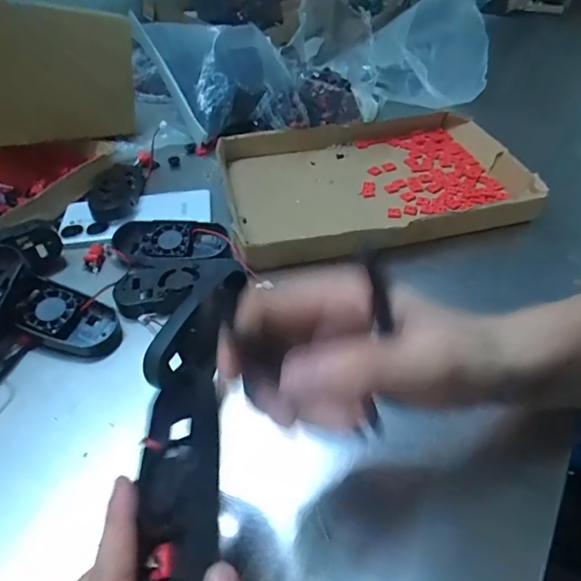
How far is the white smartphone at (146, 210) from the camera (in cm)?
48.5
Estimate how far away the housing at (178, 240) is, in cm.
44.0
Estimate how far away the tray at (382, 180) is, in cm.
49.9
